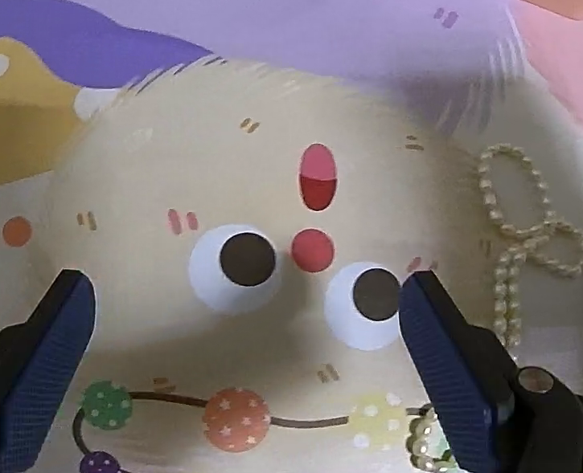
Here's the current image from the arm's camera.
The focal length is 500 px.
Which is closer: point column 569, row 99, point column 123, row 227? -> point column 123, row 227
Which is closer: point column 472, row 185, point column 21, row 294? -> point column 21, row 294
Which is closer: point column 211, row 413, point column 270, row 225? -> point column 211, row 413
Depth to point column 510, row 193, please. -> 18.9cm
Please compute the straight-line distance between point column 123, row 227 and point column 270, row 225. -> 4.8cm
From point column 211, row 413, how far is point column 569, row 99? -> 21.6cm
